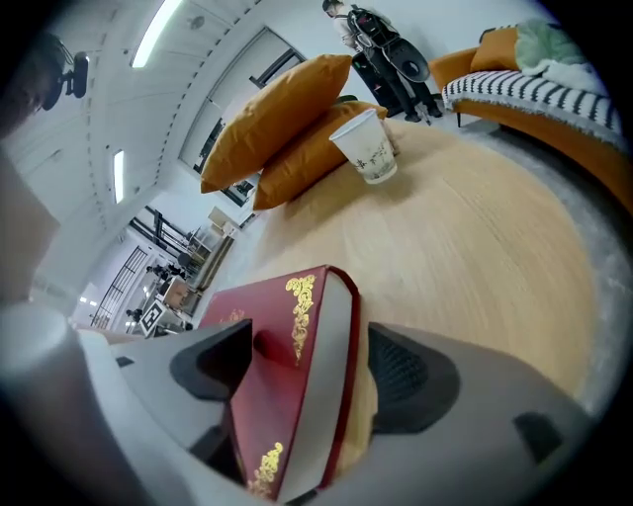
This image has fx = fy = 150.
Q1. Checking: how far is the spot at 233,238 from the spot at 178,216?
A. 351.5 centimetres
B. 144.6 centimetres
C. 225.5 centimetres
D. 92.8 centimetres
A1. C. 225.5 centimetres

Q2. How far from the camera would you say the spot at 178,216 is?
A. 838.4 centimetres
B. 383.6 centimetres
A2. B. 383.6 centimetres

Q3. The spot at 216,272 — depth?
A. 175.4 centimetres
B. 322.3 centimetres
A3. B. 322.3 centimetres

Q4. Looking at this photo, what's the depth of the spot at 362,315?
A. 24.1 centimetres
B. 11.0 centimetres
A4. B. 11.0 centimetres

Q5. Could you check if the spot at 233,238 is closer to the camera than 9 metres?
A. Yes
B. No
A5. A. Yes

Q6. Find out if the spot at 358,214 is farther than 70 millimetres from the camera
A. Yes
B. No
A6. A. Yes

